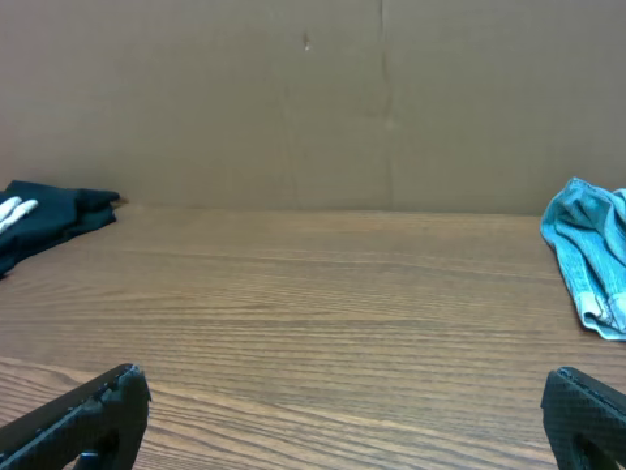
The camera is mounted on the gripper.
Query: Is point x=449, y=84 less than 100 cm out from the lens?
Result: yes
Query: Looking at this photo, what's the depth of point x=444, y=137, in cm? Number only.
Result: 56.1
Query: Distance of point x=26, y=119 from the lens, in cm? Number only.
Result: 75.3
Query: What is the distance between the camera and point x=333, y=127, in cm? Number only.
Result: 59.7
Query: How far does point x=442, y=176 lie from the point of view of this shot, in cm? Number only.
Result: 58.9
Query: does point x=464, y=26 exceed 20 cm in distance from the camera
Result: yes
